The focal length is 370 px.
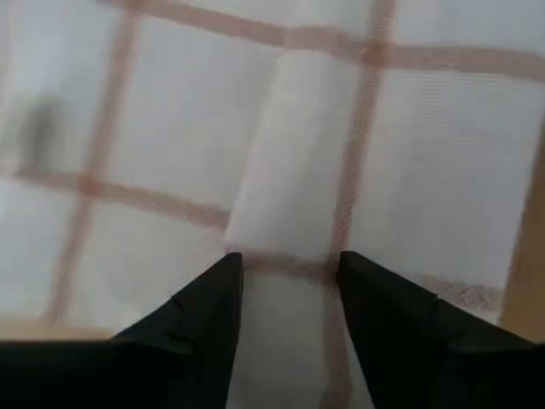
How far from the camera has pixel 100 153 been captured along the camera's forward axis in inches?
4.74

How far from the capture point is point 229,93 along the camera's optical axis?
121mm

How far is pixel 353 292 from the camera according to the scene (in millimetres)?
94

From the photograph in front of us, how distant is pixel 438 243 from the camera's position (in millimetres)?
117

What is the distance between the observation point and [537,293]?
0.124 m

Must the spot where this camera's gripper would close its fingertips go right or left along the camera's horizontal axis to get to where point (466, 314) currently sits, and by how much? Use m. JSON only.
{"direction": "right", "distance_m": 0.029}

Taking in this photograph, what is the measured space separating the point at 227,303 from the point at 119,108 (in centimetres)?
8.0

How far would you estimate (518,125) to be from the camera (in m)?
0.119

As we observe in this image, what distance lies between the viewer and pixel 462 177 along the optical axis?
0.118 metres

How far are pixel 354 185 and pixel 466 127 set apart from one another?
40 mm

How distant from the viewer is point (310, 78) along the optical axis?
11.8 cm

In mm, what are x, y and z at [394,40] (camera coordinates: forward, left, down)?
(119, -39, -53)

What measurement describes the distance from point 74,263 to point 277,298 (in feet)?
0.225

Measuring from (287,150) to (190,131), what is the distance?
33mm

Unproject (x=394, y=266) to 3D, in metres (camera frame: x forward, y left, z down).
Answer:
(0.116, -0.038, 0.020)

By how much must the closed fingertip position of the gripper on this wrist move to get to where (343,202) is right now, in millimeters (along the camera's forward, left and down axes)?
(7, -15, -21)

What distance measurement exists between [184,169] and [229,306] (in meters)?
0.056

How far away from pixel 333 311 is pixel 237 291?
4.1 cm

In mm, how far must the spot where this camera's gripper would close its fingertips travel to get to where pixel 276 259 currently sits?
9

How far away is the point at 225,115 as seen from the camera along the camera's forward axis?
121mm

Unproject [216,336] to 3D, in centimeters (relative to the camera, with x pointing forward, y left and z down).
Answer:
(6.8, 1.1, 2.5)
